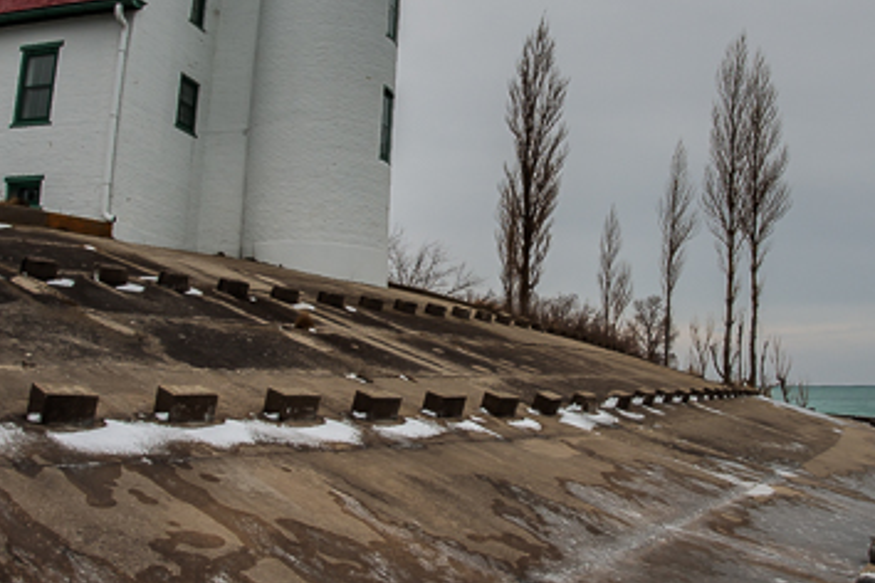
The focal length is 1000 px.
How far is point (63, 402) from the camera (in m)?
3.92
